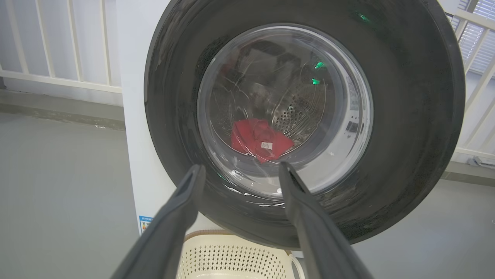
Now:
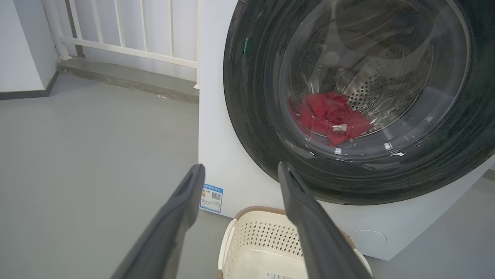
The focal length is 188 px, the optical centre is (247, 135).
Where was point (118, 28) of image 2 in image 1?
[46, 57]
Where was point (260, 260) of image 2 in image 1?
out of view
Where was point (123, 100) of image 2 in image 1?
[54, 134]
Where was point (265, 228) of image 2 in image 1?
[211, 251]
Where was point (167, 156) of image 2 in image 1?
[106, 192]
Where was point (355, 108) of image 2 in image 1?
[276, 129]
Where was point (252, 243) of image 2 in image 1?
[200, 269]
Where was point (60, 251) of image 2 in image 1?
out of view
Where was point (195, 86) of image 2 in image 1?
hidden
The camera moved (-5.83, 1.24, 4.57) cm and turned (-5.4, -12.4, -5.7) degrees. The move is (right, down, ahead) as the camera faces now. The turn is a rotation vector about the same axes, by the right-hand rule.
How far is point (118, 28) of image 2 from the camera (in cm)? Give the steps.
Same point in image 1: (46, 57)
Lens distortion: too large to triangulate
Estimated depth ≈ 97.0 cm
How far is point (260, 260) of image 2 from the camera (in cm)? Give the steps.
Same point in image 1: out of view, so can't triangulate
Estimated depth ≈ 47.1 cm
